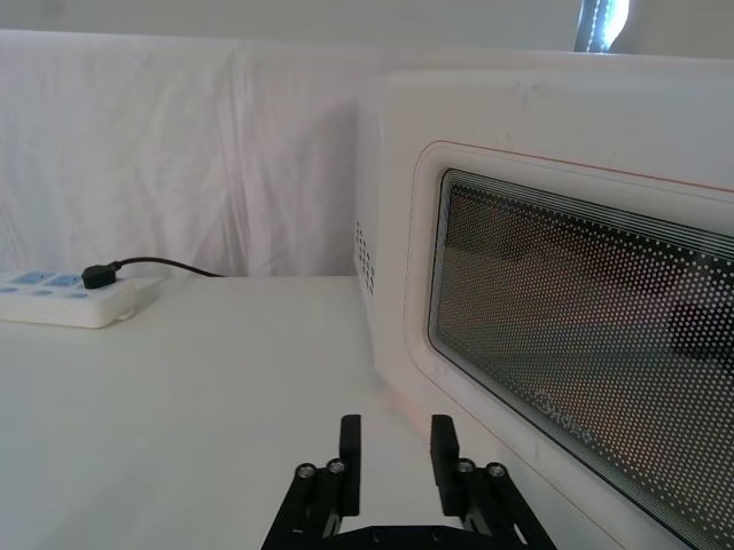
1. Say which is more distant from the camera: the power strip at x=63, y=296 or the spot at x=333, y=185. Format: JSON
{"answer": "spot at x=333, y=185"}
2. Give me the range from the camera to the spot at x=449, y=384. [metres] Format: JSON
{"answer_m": 0.312}
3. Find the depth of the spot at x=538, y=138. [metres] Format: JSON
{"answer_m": 0.214}
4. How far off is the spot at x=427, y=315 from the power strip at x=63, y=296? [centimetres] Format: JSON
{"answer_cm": 39.5}
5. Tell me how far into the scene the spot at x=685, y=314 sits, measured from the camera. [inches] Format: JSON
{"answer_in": 7.1}
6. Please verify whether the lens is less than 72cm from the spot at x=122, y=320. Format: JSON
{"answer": true}
